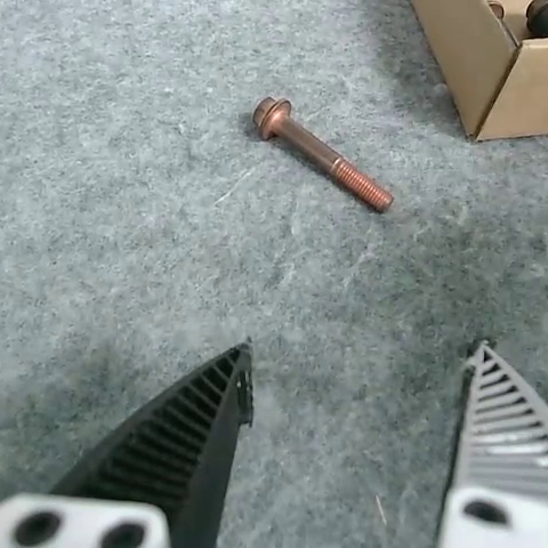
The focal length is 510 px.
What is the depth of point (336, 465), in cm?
17.3
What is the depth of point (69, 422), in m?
0.178
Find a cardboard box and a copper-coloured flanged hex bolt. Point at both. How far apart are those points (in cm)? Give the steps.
Cardboard box: pixel (539, 86), depth ≈ 22.1 cm
Copper-coloured flanged hex bolt: pixel (273, 120), depth ≈ 23.8 cm
Difference across the image ≈ 11.4 cm
Depth difference = 23.8 - 22.1 = 1.7 cm
Straight-line distance = √(difference across the image² + depth difference²) = √(11.4² + 1.7²) = 11.5 cm
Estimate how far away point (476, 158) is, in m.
0.243
